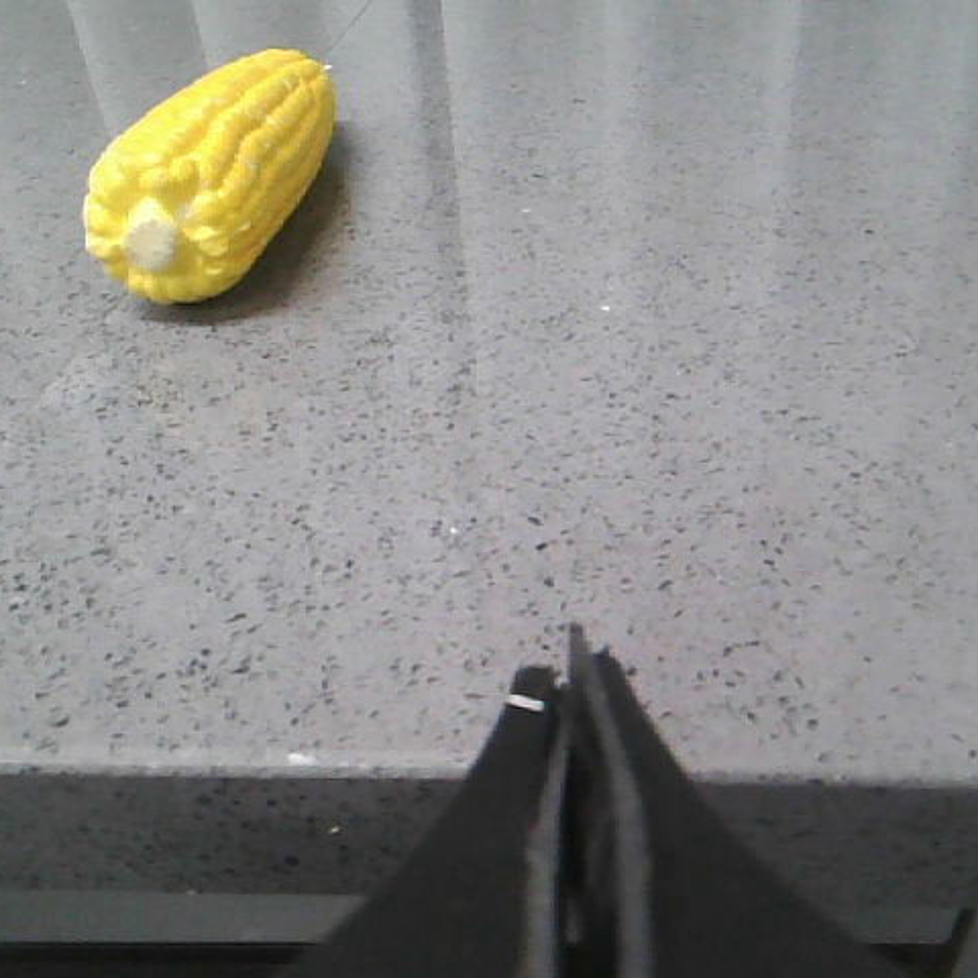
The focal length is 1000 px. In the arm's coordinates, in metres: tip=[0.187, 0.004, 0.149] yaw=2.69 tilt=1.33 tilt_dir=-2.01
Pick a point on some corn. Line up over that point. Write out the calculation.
Corn: at (214, 174)
Going straight down, the gripper lands at: (596, 949)
Offset right in the image ≈ -0.096 m
Offset up in the image ≈ 0.197 m
Image right, in the arm's axes = (cos(yaw), sin(yaw)) = (cos(2.69), sin(2.69)) = (-0.900, 0.436)
Image up, in the arm's axes = (-sin(yaw), cos(yaw)) = (-0.436, -0.900)
Move = offset right × image right + offset up × image up = -0.096 × (-0.900, 0.436) + 0.197 × (-0.436, -0.900) = (0.001, -0.219) m
Goal = tip + move = (0.187, 0.004) + (0.001, -0.219) = (0.188, -0.215) m
Length of the move = √(0.001² + (-0.219)²) = 0.219 m
Already lined up (within 0.02 m)? 0.219 ≥ 0.02, so no
